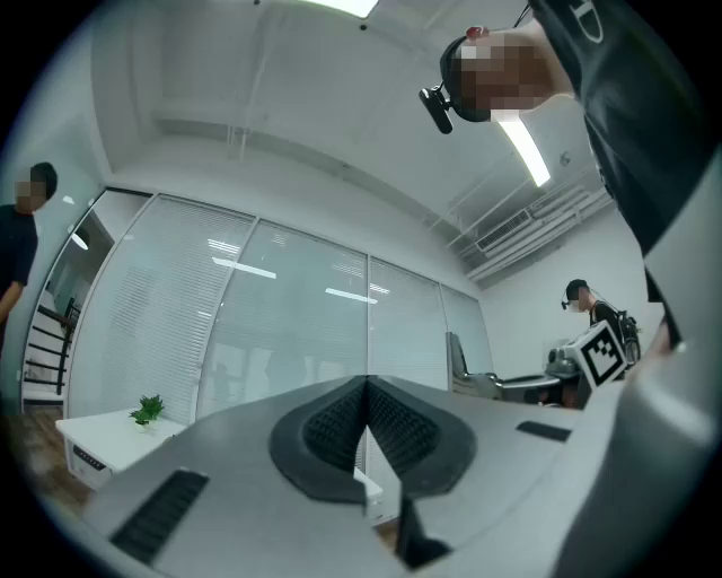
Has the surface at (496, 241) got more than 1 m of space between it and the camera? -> Yes
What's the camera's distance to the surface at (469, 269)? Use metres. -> 2.83 m
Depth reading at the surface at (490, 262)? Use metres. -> 2.19 m
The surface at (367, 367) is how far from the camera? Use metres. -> 1.21 m
